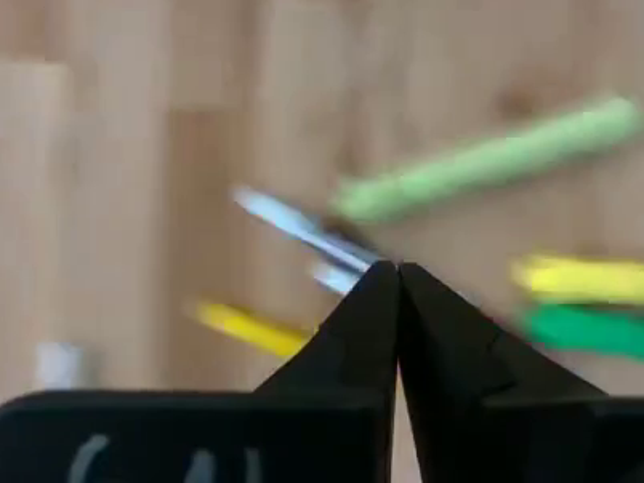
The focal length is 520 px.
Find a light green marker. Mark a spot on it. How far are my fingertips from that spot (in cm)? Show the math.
Where the fingertips would meet: at (404, 290), depth ≈ 11.0 cm
Light green marker: at (585, 131), depth ≈ 20.0 cm
Forward = object depth − fingertip depth = 20.0 − 11.0 = 9.0 cm
Right of the fingertips ≈ 7.9 cm
Down from the fingertips ≈ -4.6 cm
Distance = √(forward² + right² + down²) = √(9.0² + 7.9² + (-4.6)²) = 12.8 cm
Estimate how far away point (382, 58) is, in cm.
21.5
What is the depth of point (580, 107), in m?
0.204
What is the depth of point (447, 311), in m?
0.081
